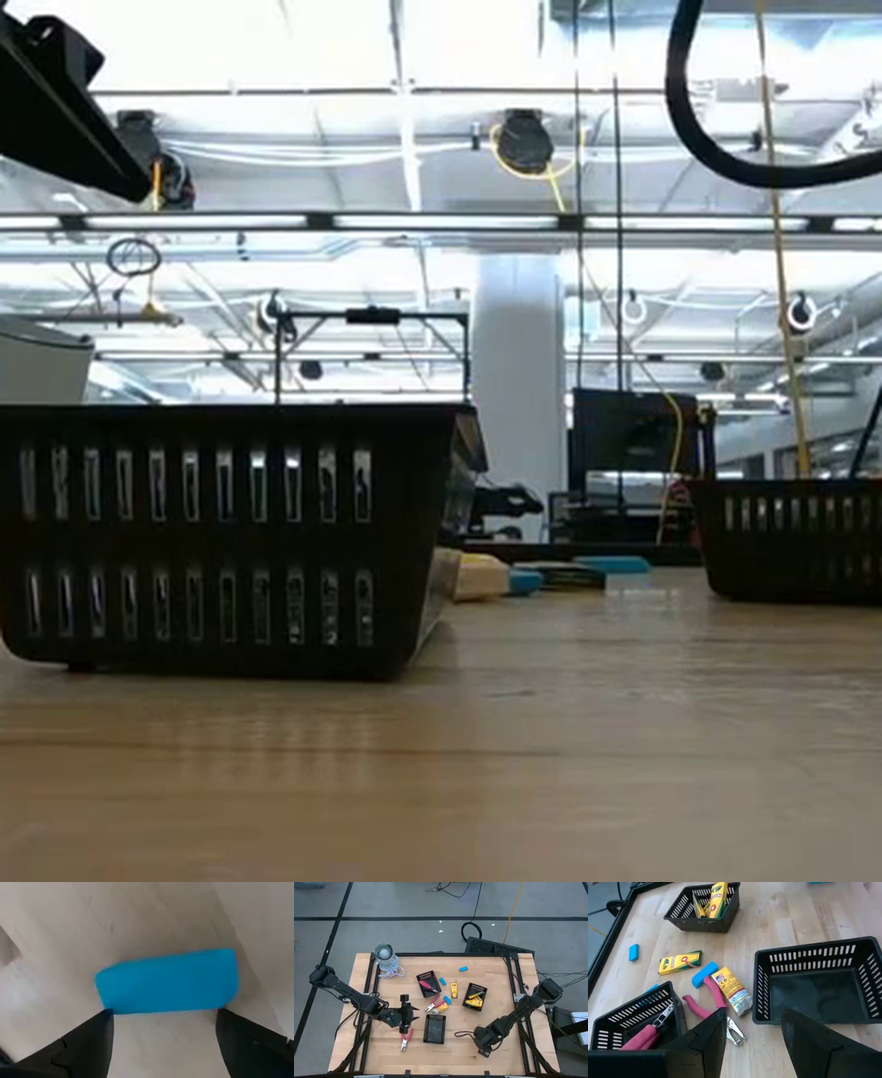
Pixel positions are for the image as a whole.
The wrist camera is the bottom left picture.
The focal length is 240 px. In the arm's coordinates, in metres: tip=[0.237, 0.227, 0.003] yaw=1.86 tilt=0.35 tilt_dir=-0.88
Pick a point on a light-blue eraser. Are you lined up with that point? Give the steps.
Light-blue eraser: at (167, 981)
Spot straight below the gripper: (170, 1007)
Gap right in the image ≈ 0.000 m
Gap up in the image ≈ 0.022 m
Image right, in the arm's axes = (cos(yaw), sin(yaw)) = (cos(1.86), sin(1.86)) = (-0.285, 0.958)
Image up, in the arm's axes = (-sin(yaw), cos(yaw)) = (-0.958, -0.285)
Move = gap right × image right + gap up × image up = 0.000 × (-0.285, 0.958) + 0.022 × (-0.958, -0.285) = (-0.021, -0.006) m
Target = tip + move = (0.237, 0.227) + (-0.021, -0.006) = (0.216, 0.221) m
Length of the move = √((-0.021)² + (-0.006)²) = 0.022 m
Lined up (within 0.02 m)? 0.022 ≥ 0.02, so no
